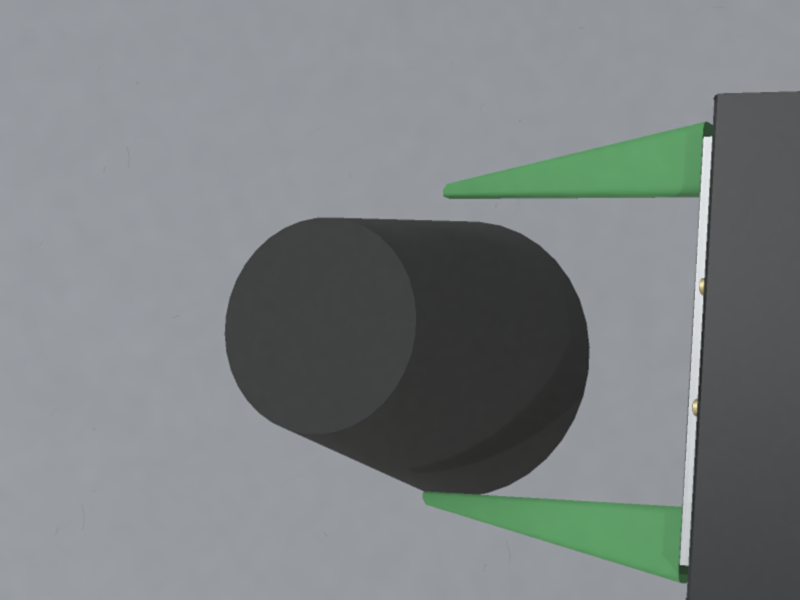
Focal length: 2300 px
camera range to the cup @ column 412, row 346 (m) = 0.64
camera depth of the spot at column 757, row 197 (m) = 0.64
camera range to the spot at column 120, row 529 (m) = 1.87
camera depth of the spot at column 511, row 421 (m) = 0.70
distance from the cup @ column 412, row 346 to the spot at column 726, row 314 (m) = 0.09
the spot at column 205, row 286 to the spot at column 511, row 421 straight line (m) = 1.30
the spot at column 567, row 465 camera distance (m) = 1.94
